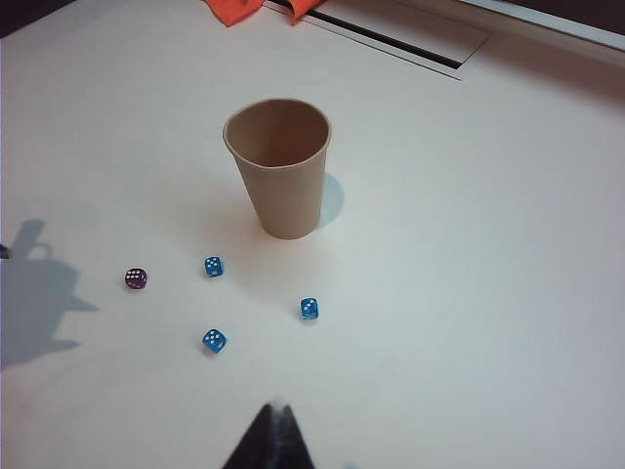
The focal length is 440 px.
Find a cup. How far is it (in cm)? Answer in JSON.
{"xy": [276, 139], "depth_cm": 35.6}
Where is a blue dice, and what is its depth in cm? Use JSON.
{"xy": [213, 339], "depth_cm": 30.7}
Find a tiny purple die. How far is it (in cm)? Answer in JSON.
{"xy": [135, 276], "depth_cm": 34.0}
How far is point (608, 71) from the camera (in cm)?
48.3
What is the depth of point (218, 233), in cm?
37.7
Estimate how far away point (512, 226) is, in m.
0.367
